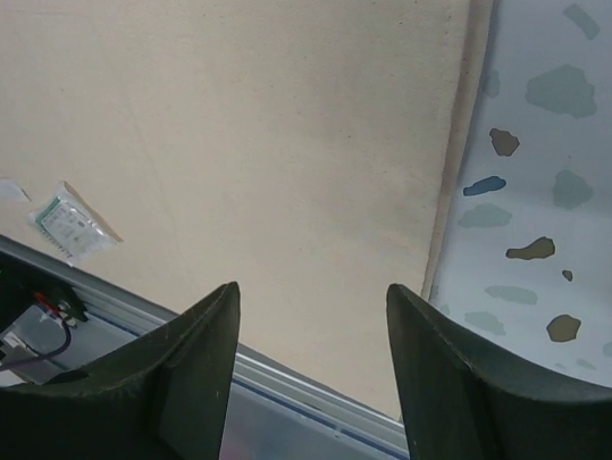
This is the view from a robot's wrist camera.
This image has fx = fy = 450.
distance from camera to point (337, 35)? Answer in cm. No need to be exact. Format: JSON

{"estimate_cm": 14}

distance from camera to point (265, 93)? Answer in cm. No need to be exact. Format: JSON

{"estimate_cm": 17}

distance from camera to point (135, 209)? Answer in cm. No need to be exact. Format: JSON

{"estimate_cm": 29}

